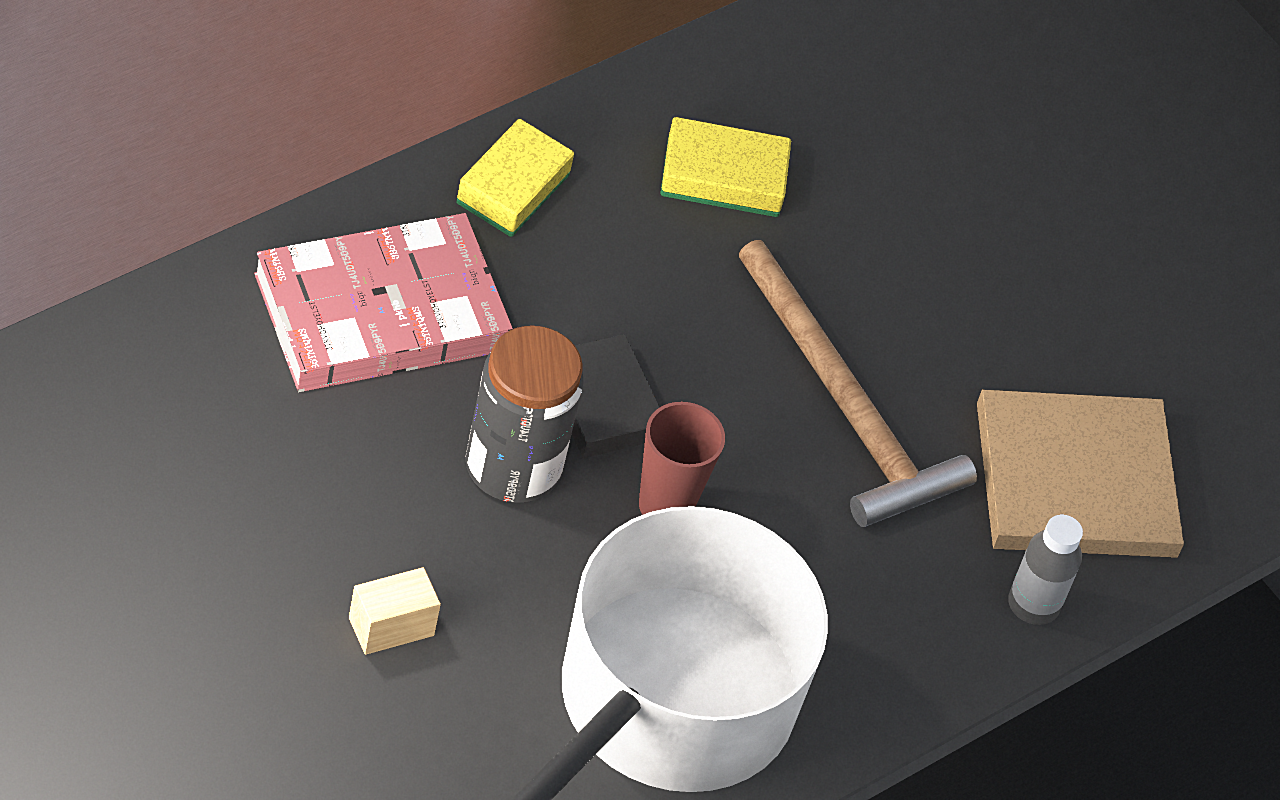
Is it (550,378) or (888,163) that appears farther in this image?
(888,163)

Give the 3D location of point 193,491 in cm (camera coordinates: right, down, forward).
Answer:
(-36.6, 7.5, 344.1)

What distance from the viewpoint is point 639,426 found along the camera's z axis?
11.544 ft

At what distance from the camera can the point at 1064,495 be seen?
354.6 cm

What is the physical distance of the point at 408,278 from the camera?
11.695ft

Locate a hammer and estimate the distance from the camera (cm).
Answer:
(855, 405), 356.6 cm

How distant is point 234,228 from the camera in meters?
3.606

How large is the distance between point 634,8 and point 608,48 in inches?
2.68

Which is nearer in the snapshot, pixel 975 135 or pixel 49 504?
pixel 49 504

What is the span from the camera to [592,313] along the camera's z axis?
11.846 feet

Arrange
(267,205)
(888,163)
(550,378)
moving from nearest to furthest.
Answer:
(550,378) < (888,163) < (267,205)

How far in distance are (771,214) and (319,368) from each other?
0.455m

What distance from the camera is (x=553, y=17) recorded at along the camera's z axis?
460.6 cm

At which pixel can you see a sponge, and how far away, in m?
[515,177], 3.643 m

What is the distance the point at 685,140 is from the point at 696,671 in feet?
1.758

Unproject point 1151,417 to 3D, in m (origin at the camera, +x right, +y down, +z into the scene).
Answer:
(0.440, 0.015, 3.608)

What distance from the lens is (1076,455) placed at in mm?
3572

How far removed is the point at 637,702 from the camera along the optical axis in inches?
128.12

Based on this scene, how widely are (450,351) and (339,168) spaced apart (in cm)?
92.9
